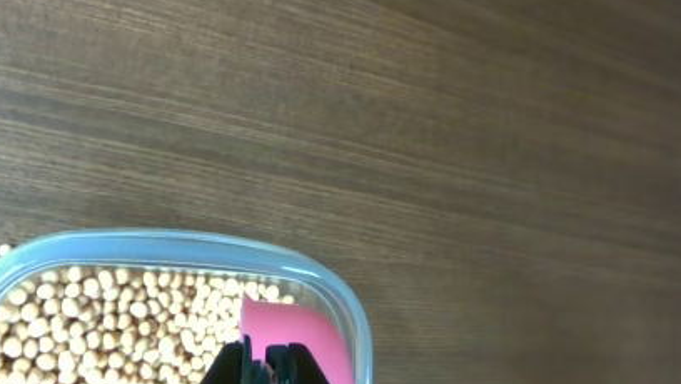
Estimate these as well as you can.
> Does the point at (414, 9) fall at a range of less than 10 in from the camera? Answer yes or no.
No.
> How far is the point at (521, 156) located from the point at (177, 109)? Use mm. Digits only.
234
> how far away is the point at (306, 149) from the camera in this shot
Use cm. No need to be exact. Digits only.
31
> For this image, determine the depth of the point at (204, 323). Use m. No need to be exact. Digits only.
0.23
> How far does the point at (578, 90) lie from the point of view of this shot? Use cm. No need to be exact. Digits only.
42
